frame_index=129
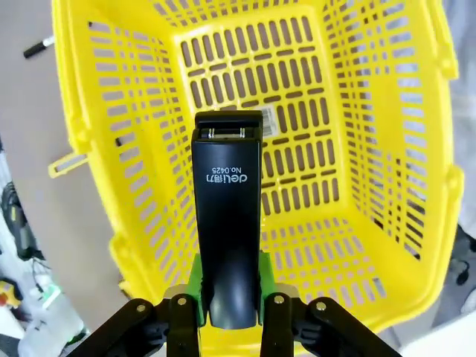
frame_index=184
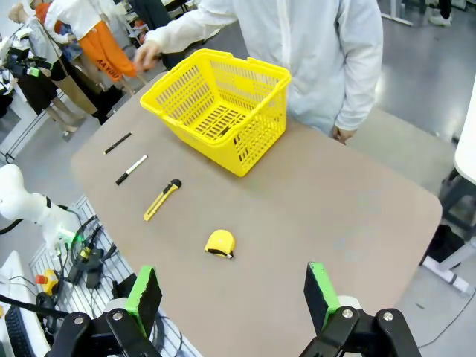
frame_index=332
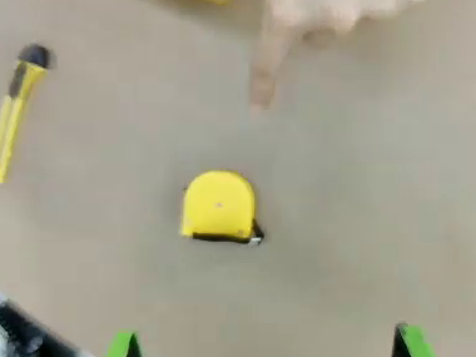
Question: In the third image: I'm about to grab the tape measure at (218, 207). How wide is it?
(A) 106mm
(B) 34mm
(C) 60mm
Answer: C

